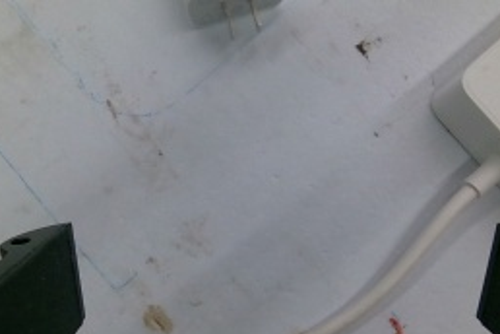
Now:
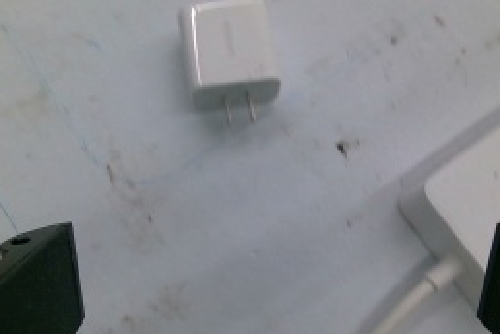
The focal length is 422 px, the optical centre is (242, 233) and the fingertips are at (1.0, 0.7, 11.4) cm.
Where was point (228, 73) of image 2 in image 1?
out of view
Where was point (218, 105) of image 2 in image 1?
[218, 17]
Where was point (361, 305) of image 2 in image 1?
[396, 221]
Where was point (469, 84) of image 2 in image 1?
out of view
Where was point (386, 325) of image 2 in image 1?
[425, 238]
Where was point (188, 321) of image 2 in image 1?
[214, 256]
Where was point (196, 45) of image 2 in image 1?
out of view
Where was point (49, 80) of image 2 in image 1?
[30, 13]
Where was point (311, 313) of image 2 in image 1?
[342, 235]
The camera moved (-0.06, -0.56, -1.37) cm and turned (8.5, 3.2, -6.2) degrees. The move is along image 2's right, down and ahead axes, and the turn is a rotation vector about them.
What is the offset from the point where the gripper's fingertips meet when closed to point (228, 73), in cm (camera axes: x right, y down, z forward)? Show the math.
Same point in image 1: out of view, so can't triangulate
Depth by eye ≈ 21.0 cm
Right of the camera = (x − centre x) × depth / focal length = (228 − 242) × 21.0 / 422 = -0.7 cm
Down from the camera = (y − centre y) × depth / focal length = (73 − 233) × 21.0 / 422 = -8.0 cm
From the fingertips = (right, down, depth) − fingertips = (-0.7, -8.0, 21.0) − (1.0, 0.7, 11.4) = (-1.7, -8.7, 9.6) cm
Would closing now pinch that exact spot? no
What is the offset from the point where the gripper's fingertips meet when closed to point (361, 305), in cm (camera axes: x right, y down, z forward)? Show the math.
Same point in image 1: (396, 221)
Lens distortion: small
Corrected for the turn = (396, 221) rotated by (-8.5, -3.2, 6.2) degrees = (368, 299)
Parallax in x = 368 − 361 = 7 px, too small to triangulate
Depth by eye ≈ 21.6 cm
Right of the camera = (x − centre x) × depth / focal length = (361 − 242) × 21.6 / 422 = 6.1 cm
Down from the camera = (y − centre y) × depth / focal length = (305 − 233) × 21.6 / 422 = 3.7 cm
From the fingertips = (right, down, depth) − fingertips = (6.1, 3.7, 21.6) − (1.0, 0.7, 11.4) = (5.1, 3.0, 10.2) cm
Would closing now pinch that exact spot? no
